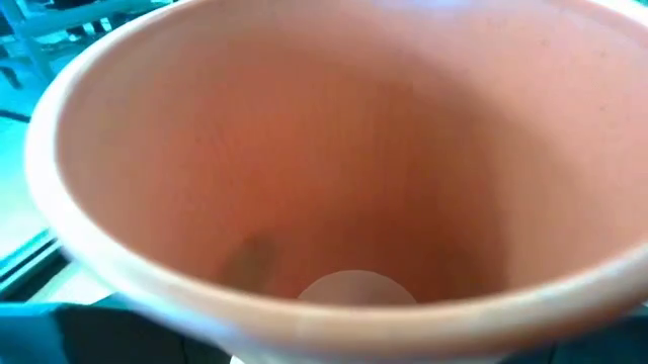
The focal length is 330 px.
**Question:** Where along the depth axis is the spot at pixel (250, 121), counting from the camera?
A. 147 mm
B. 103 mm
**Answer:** B

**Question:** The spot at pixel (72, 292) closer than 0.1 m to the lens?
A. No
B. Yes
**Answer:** A

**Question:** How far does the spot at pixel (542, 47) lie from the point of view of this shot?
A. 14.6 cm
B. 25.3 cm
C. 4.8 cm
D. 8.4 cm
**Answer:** D

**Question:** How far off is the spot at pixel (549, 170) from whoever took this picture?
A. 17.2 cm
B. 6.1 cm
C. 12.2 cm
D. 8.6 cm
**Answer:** D

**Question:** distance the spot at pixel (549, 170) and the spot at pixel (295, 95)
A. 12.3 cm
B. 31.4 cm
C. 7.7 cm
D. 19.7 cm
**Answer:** C

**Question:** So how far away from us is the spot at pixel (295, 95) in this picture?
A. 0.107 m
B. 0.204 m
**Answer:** A

